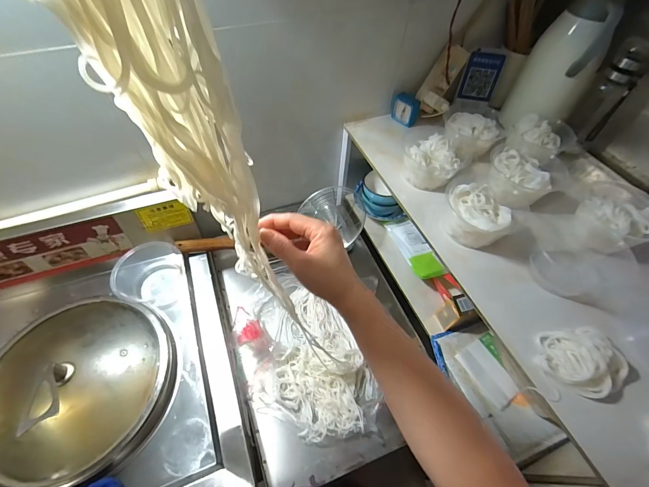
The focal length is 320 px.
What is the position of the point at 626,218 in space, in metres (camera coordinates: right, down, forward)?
(0.514, -0.042, 0.539)

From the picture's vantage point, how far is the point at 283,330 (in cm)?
73.5

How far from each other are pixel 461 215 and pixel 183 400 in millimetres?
610

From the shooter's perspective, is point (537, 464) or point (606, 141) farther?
point (606, 141)

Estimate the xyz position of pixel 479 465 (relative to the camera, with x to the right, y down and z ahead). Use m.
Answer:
(0.127, 0.181, 0.258)

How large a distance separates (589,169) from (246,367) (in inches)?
35.68

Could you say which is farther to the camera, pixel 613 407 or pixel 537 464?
pixel 537 464

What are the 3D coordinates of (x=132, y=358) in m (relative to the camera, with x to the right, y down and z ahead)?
(-0.355, 0.213, 0.583)

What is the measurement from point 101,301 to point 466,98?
973mm

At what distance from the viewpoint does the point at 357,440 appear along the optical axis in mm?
618

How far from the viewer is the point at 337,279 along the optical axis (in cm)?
30.7

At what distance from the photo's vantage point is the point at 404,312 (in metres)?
0.77

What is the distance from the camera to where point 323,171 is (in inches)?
36.59

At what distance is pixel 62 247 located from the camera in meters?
0.65

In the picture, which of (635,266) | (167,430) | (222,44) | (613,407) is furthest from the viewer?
(222,44)

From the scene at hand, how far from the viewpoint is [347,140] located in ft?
2.68

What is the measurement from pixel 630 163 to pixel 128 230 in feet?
3.59

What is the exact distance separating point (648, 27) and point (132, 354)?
1.18 metres

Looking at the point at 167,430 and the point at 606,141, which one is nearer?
the point at 167,430

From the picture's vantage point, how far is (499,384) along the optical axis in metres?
0.64

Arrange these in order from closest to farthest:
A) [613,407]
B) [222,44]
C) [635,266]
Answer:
1. [613,407]
2. [635,266]
3. [222,44]

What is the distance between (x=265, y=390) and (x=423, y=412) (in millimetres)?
446

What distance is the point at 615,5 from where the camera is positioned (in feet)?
1.78
